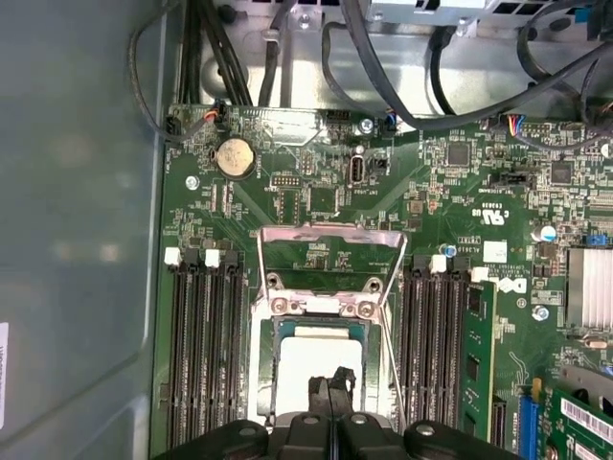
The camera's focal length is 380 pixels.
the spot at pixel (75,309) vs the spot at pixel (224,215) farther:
spot at pixel (224,215)
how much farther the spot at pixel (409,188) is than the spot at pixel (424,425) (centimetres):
10
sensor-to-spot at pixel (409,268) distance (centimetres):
20
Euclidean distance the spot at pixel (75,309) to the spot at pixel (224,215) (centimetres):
9
